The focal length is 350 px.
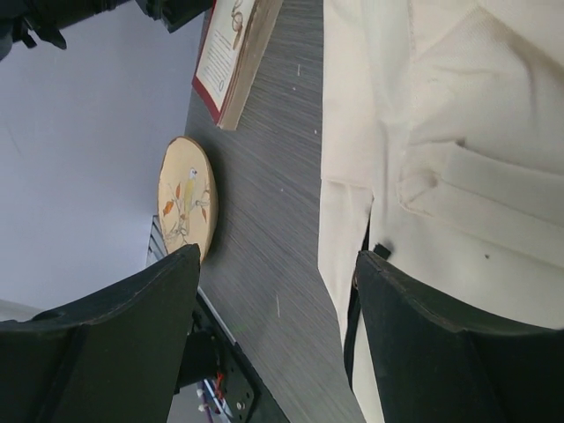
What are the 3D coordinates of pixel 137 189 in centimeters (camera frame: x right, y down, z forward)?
(-26.6, -4.0, 62.5)

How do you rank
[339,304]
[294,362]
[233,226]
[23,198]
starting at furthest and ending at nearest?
1. [23,198]
2. [233,226]
3. [294,362]
4. [339,304]

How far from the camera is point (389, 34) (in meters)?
0.199

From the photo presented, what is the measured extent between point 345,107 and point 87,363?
0.751 feet

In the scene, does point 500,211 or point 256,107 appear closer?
point 500,211

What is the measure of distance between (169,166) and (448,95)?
456mm

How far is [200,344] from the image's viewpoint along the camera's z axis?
1.472ft

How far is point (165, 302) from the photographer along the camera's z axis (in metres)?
0.104

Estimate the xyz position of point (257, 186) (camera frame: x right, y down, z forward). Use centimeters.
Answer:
(-2.9, -2.8, 39.1)

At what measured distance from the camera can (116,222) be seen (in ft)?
2.089

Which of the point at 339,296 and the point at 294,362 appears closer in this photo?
the point at 339,296

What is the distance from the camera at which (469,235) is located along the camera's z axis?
0.175 m

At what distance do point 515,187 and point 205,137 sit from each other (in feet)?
1.366

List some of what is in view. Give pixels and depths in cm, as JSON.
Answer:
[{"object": "disc", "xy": [186, 207], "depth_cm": 52.8}]

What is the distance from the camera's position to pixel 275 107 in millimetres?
358

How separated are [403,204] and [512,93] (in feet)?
0.263

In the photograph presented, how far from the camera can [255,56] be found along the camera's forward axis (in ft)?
1.256

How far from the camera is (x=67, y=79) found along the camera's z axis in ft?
1.586
